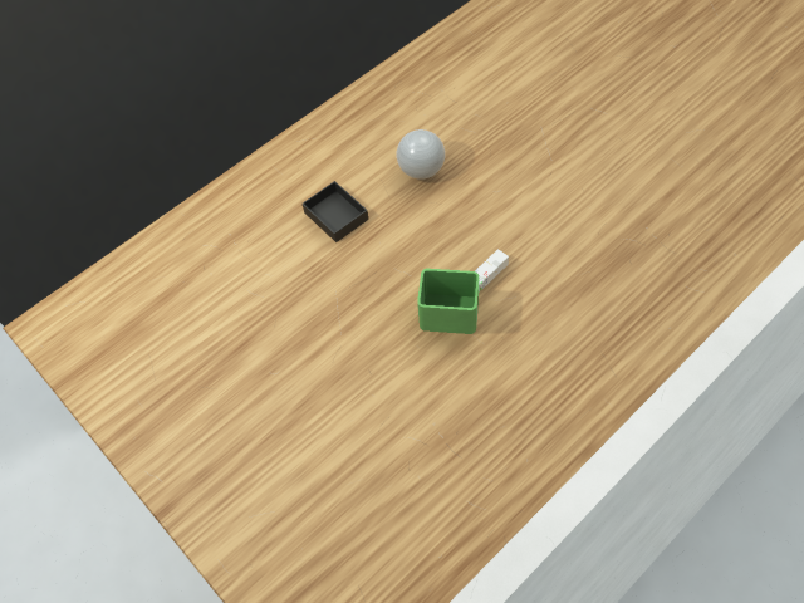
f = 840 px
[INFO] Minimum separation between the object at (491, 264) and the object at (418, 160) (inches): 6
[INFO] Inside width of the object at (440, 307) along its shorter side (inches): 2
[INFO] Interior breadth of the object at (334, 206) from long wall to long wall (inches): 2
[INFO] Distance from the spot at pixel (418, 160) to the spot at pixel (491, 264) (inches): 7
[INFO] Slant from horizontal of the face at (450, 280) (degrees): 90
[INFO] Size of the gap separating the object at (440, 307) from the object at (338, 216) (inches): 6
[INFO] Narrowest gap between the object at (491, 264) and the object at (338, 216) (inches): 7
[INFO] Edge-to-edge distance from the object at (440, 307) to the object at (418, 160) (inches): 7
